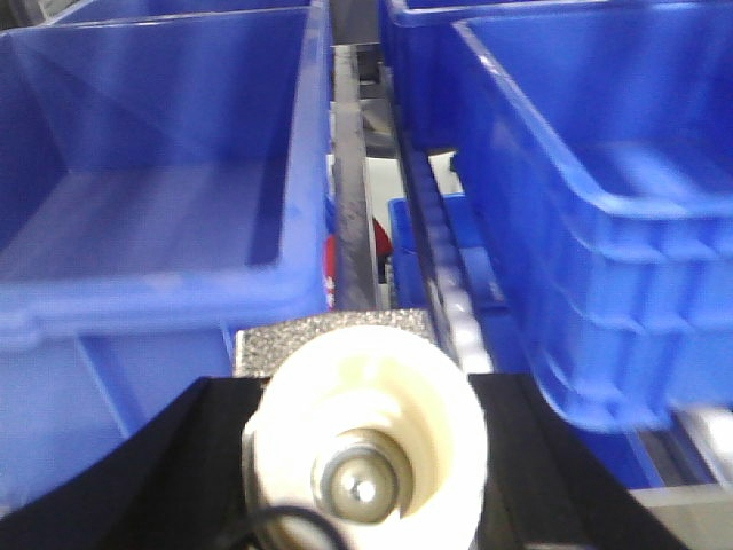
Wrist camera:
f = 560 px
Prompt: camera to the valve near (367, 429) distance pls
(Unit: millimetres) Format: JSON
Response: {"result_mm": 95}

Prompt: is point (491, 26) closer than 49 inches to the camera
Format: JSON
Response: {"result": true}

